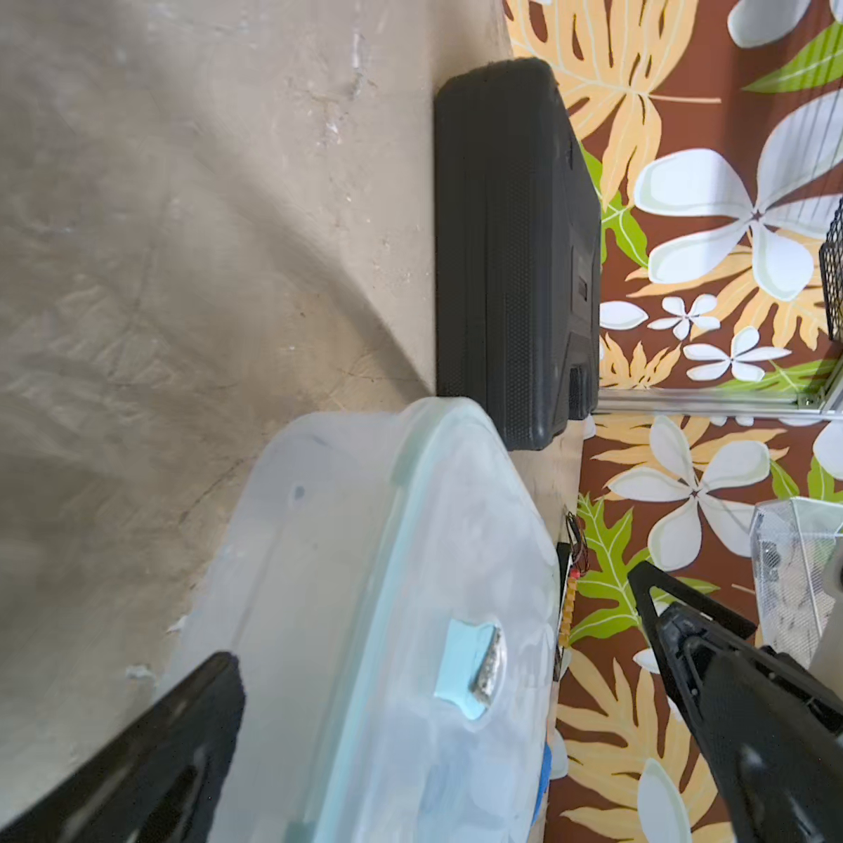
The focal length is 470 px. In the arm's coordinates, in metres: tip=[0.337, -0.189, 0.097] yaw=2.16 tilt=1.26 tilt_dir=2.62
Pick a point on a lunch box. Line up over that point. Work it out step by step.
Lunch box: pixel (388, 584)
Going straight down, the gripper lands at: (385, 662)
Offset right in the picture ≈ 0.003 m
Offset up in the picture ≈ 0.015 m
Picture right, in the arm's axes = (cos(yaw), sin(yaw)) = (cos(2.16), sin(2.16)) = (-0.556, 0.831)
Picture up, in the arm's axes = (-sin(yaw), cos(yaw)) = (-0.831, -0.556)
Move = offset right · picture right + offset up · picture up = 0.003 · (-0.556, 0.831) + 0.015 · (-0.831, -0.556) = (-0.014, -0.006) m
Target = tip + move = (0.337, -0.189) + (-0.014, -0.006) = (0.323, -0.195) m
Distance to move = √((-0.014)² + (-0.006)²) = 0.015 m
Lined up to begin with (within 0.02 m)? 0.015 < 0.02, so yes
